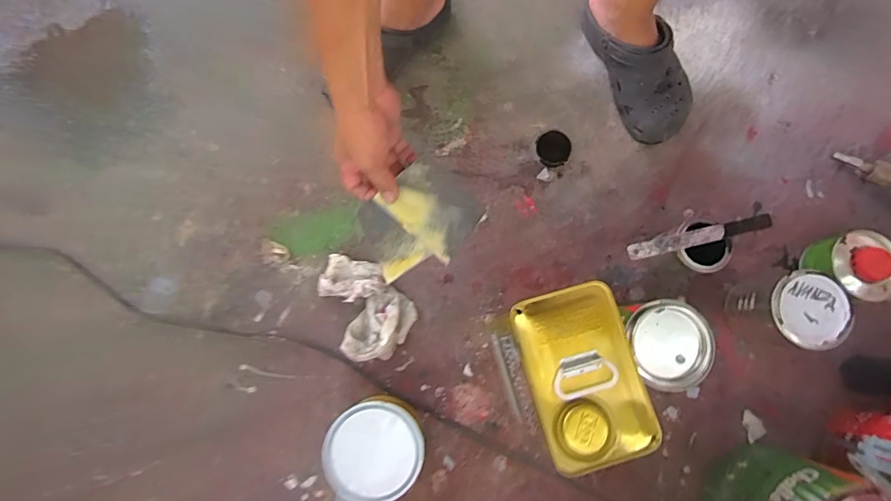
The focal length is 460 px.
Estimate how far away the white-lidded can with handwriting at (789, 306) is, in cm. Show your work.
Edge pixels: (729, 287), (842, 343)
Physical size ≈ 17.9 cm
Size in pixels = sqrt((842 - 729)^2 + (343 - 287)^2) = 126 px
Distance = focal length * physical size / size in pixels = 460 * 17.9 / 126 = 65.3 cm
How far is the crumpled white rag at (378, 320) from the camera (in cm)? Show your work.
Edge pixels: (402, 293), (355, 361)
Physical size ≈ 12.2 cm
Size in pixels = sqrt((402 - 355)^2 + (361 - 293)^2) = 83 px
Distance = focal length * physical size / size in pixels = 460 * 12.2 / 83 = 67.6 cm
